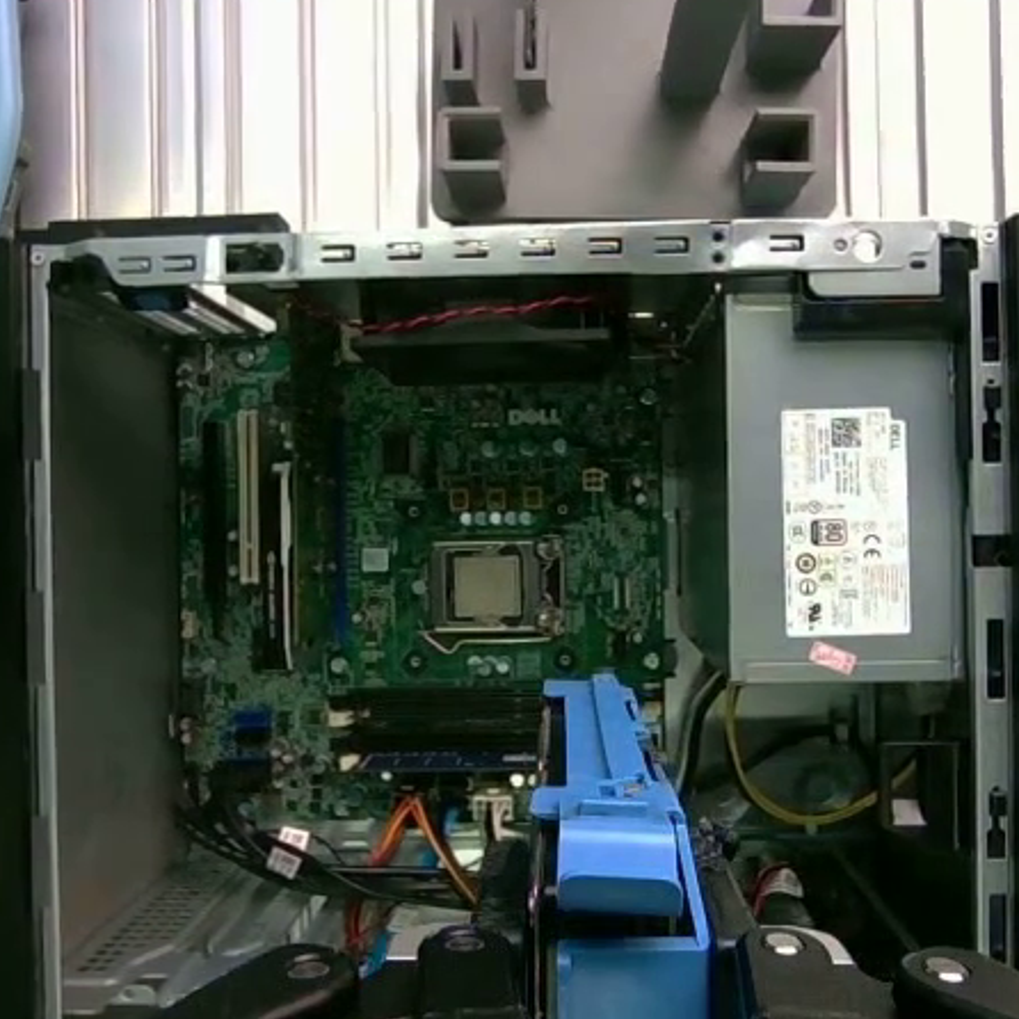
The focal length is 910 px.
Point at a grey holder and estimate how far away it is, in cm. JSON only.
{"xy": [634, 92], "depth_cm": 46.0}
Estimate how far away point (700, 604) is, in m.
0.385
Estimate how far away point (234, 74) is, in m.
0.471
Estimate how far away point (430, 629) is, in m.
0.451
